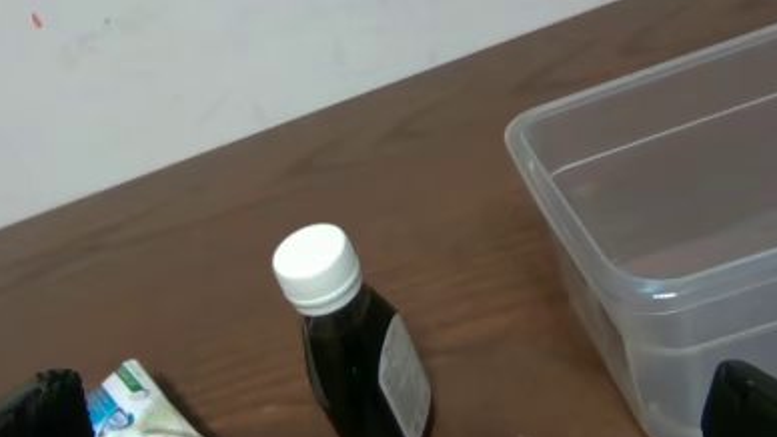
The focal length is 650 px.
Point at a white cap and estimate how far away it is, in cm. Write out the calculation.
Position in the image: (317, 259)
Edges: (298, 230), (337, 308)
Apparent size = √((337 − 298)² + (308 − 230)²) = 87 px
Physical size ≈ 3.2 cm
Distance = focal length × physical size ÷ apparent size = 650 × 3.2 ÷ 87 = 23.9 cm
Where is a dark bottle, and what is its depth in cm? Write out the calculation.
Position in the image: (369, 383)
Edges: (309, 370), (405, 329)
Apparent size = √((405 − 309)² + (370 − 329)²) = 104 px
Physical size ≈ 4.3 cm
Distance = focal length × physical size ÷ apparent size = 650 × 4.3 ÷ 104 = 26.9 cm
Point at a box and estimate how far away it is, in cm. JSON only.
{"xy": [773, 179], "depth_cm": 33.6}
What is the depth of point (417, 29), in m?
0.599
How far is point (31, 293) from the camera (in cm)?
51.0
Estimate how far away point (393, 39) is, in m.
0.600
